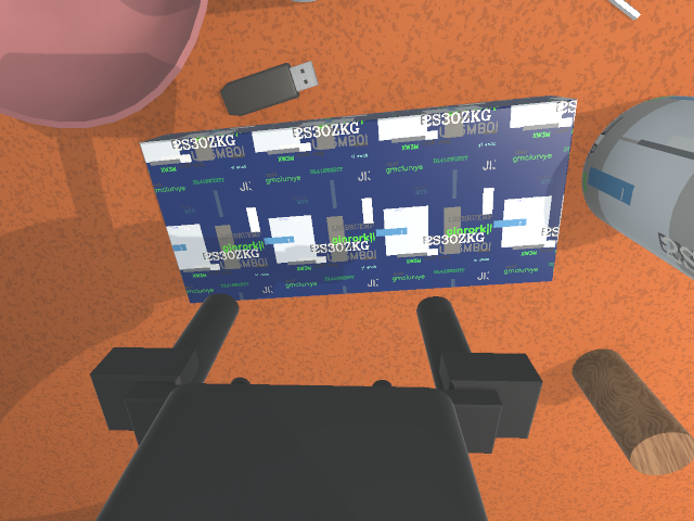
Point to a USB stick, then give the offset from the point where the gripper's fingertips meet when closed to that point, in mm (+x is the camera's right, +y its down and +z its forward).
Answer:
(268, 88), offset (-34, -109, 59)

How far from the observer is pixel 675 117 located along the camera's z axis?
178 millimetres

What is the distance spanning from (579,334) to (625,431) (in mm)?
66

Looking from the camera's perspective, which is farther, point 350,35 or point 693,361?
point 693,361

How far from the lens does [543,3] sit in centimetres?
19.6

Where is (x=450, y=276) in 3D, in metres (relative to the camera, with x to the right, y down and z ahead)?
(0.059, 0.009, 0.227)

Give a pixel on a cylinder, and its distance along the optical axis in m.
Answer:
[633, 414], 0.233 m

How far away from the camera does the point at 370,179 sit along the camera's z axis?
20.5 cm

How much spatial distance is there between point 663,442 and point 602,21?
0.227 m

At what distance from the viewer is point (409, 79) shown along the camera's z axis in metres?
0.213

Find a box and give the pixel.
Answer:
(368,200)

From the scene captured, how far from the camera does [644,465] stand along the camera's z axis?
0.229 meters

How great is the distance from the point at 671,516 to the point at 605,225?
0.306 metres

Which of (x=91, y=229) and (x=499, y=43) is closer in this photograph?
(x=499, y=43)

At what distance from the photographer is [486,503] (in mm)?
361

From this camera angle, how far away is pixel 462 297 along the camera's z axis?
27.0 centimetres

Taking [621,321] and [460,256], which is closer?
[460,256]

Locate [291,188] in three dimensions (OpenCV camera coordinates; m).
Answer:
(-0.029, -0.038, 0.209)

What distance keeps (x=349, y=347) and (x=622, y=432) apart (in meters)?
0.175

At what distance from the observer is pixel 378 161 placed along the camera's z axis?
20.1 cm
